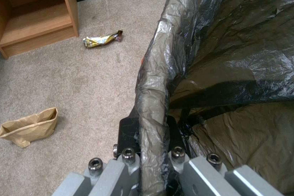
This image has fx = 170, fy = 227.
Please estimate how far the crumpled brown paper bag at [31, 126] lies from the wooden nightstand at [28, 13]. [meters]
About 0.674 meters
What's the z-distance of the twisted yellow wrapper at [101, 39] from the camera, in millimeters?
About 916 millimeters
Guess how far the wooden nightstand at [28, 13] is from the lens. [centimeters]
About 104.7 centimeters
